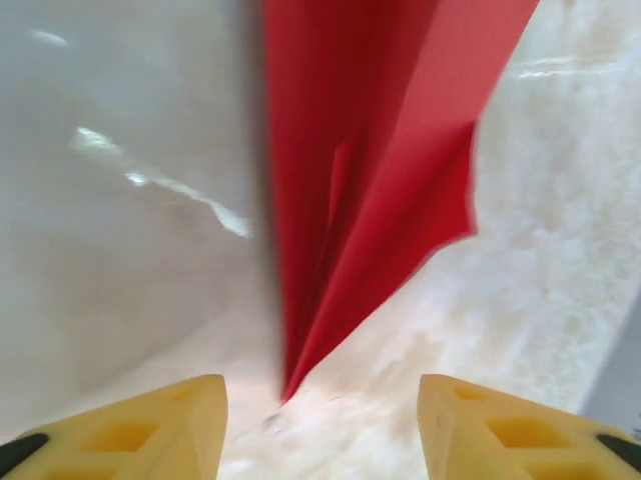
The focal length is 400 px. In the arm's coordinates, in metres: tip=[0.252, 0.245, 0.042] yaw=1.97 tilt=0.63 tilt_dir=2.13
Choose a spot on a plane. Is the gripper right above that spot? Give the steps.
Plane: pixel (371, 170)
Spot straight below the gripper: (256, 328)
Gap right in the picture ≈ 0.039 m
Gap up in the picture ≈ 0.044 m
Picture right, in the arm's axes = (cos(yaw), sin(yaw)) = (cos(1.97), sin(1.97)) = (-0.389, 0.921)
Picture up, in the arm's axes = (-sin(yaw), cos(yaw)) = (-0.921, -0.389)
Move = gap right × picture right + gap up × picture up = 0.039 × (-0.389, 0.921) + 0.044 × (-0.921, -0.389) = (-0.056, 0.019) m
New position = tip + move = (0.252, 0.245) + (-0.056, 0.019) = (0.196, 0.264) m
Distance to move = √((-0.056)² + 0.019²) = 0.059 m
Lined up (within 0.02 m)? 0.059 ≥ 0.02, so no
